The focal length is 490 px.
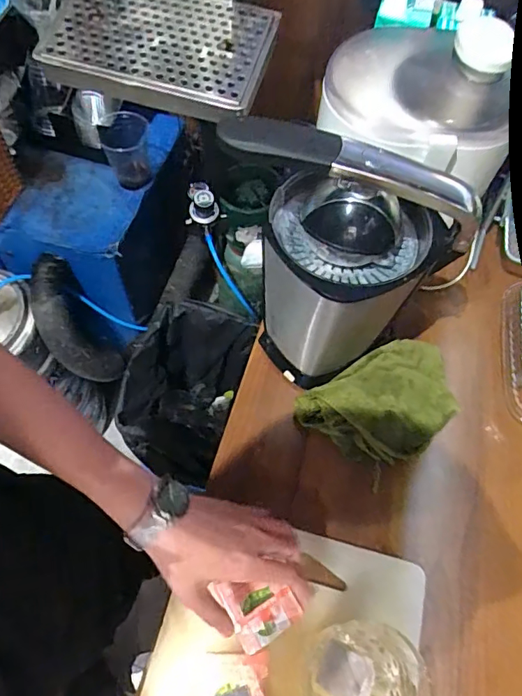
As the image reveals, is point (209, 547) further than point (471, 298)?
No

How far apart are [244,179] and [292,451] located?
575 mm

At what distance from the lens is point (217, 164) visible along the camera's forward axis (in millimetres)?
1039

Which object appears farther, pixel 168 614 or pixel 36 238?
pixel 36 238

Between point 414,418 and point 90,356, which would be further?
point 90,356

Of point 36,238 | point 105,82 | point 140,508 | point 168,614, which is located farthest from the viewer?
point 36,238

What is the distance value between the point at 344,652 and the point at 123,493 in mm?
257

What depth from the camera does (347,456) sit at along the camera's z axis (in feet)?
1.88

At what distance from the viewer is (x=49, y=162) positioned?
98.0 centimetres

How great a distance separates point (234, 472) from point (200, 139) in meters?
0.74

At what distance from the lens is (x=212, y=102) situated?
0.51 meters

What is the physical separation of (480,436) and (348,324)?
0.832 feet

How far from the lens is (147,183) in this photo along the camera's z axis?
92.9cm

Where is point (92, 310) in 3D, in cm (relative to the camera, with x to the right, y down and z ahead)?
(-34.3, -7.6, 99.7)

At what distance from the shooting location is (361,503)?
0.55m

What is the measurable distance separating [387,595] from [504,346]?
1.137ft

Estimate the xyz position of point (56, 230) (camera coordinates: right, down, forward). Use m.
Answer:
(-0.380, -0.218, 0.908)

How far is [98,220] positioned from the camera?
926mm

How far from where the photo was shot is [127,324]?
1.05m

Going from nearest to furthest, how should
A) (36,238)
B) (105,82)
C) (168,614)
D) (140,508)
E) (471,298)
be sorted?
1. (140,508)
2. (168,614)
3. (105,82)
4. (471,298)
5. (36,238)

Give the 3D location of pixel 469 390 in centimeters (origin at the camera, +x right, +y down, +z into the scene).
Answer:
(26.8, 5.4, 63.0)

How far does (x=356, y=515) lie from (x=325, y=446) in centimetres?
8.4

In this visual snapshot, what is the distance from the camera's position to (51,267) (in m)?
0.91
